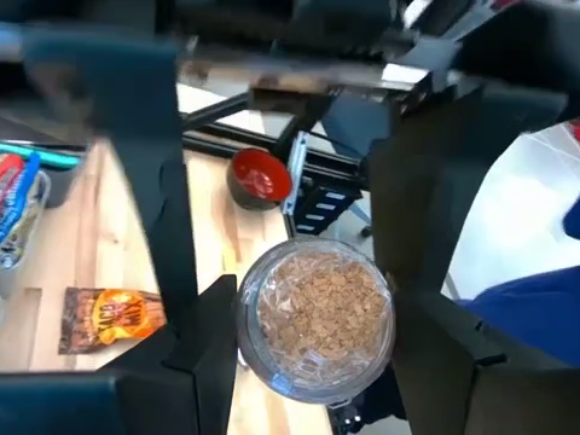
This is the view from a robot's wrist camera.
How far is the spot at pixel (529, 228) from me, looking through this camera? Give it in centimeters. 330.0
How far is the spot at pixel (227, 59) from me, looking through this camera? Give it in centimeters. 10.2
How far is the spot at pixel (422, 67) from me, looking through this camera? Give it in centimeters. 11.8
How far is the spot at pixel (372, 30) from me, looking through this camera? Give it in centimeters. 9.9
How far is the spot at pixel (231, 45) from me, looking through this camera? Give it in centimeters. 10.3
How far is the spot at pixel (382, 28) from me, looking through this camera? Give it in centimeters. 9.9
